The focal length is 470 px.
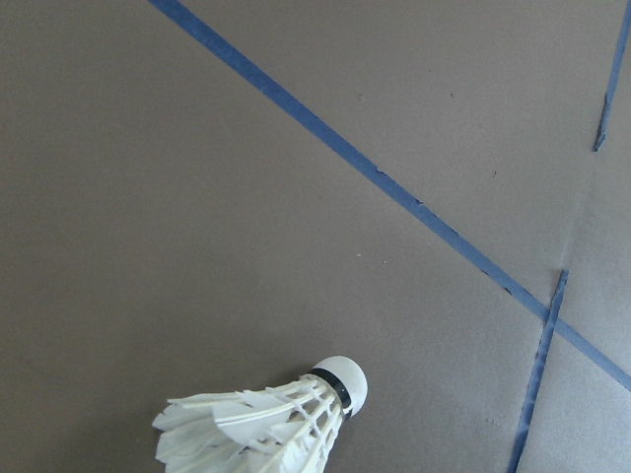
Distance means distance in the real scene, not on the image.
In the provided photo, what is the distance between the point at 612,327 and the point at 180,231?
1.127 feet

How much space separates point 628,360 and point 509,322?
146mm

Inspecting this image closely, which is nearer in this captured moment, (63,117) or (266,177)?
(63,117)

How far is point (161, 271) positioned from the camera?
199 millimetres

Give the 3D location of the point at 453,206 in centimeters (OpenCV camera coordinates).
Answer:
(8.7, -2.5, 29.4)

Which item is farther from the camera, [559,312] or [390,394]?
[559,312]

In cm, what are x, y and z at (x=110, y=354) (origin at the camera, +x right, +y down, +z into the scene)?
(-8.1, 4.4, 18.5)

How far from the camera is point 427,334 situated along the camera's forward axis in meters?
0.27

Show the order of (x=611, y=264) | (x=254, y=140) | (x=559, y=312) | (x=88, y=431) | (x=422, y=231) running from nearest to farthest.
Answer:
(x=88, y=431) → (x=254, y=140) → (x=422, y=231) → (x=559, y=312) → (x=611, y=264)

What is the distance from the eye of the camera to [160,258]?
199 mm

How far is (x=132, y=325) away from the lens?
190 millimetres

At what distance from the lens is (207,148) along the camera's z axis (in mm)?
216

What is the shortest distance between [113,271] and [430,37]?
0.797ft

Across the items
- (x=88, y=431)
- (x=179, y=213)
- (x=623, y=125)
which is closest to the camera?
(x=88, y=431)

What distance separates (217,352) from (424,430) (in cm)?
13.0

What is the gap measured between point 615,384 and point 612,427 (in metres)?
0.03

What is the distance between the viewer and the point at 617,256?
0.38 meters

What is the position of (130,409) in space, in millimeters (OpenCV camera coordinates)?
(-74, 66, 186)

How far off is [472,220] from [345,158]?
10.2cm

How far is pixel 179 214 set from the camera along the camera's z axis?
20.6cm

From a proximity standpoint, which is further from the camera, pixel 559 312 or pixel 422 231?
pixel 559 312

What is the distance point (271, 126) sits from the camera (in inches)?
9.25

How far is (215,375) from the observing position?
0.20 meters
